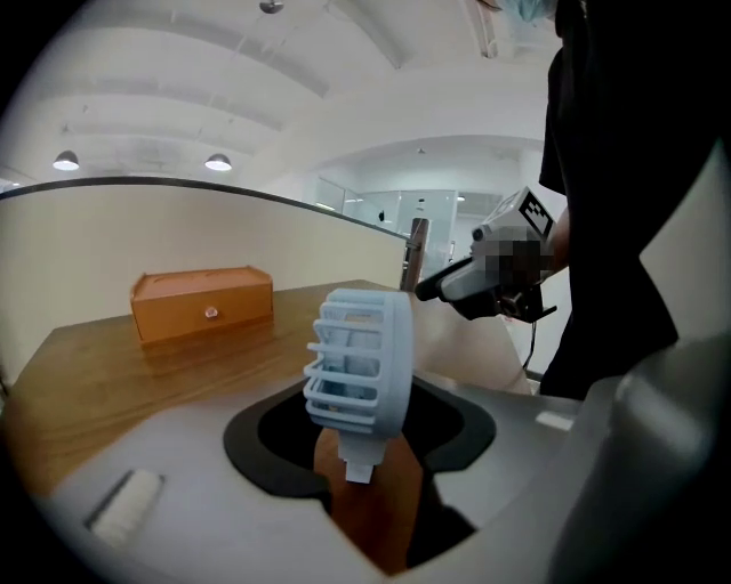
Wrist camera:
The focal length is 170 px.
Operator: Work out how far the spot at (281, 308) is from the camera's viewpoint.
Robot: 0.37 m
Operator: Let me check the distance from the spot at (319, 199) to the spot at (281, 308).
Robot: 3.82 m
Operator: distance camera the spot at (330, 165)
Robot: 2.66 m
Operator: Judge whether the spot at (319, 199) lies more than 2 m away from the camera. Reply YES or NO.
Robot: YES
Operator: Please verify whether the lens is less than 7 m from the spot at (268, 154). Reply YES or NO.
Robot: YES
Operator: I need to know which of the spot at (300, 256) and the spot at (351, 212) is farther from the camera.
Robot: the spot at (351, 212)
Operator: Is the spot at (444, 202) at less than 2 m from the camera? Reply YES or NO.
Robot: NO
